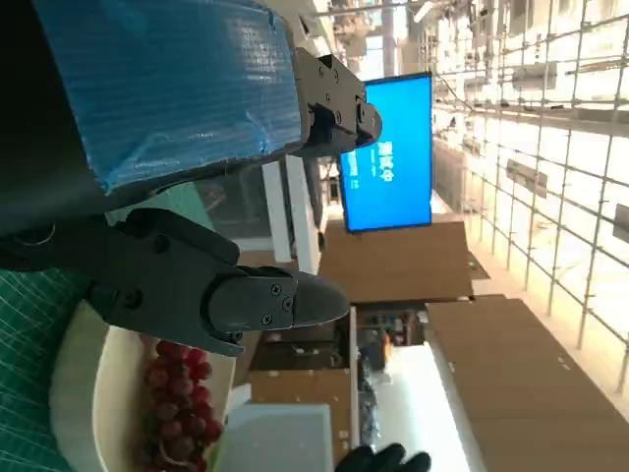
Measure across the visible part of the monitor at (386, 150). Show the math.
Physical size ≈ 56.1 cm
Edges: (386, 79), (386, 228)
Apparent size = 228 - 79 = 149 px
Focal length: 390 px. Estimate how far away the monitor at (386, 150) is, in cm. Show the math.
Depth = focal length * physical size / apparent size = 390 * 56.1 / 149 = 146.8 cm
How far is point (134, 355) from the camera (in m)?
0.349
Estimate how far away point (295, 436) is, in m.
1.024
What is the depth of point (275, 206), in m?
1.417
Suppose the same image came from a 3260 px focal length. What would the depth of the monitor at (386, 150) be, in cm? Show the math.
Depth = focal length * physical size / apparent size = 3260 * 56.1 / 149 = 1227.4 cm
